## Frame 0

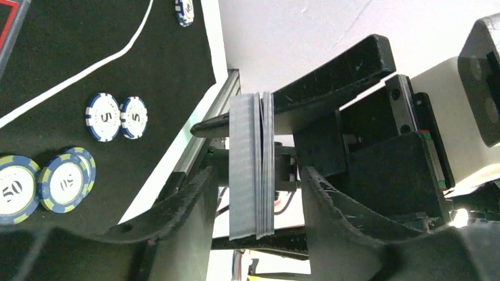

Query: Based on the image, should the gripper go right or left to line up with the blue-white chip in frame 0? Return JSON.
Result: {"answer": "left"}
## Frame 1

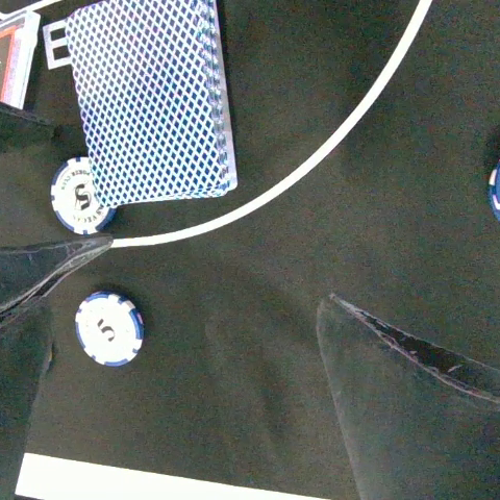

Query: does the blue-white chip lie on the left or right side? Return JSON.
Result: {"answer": "left"}
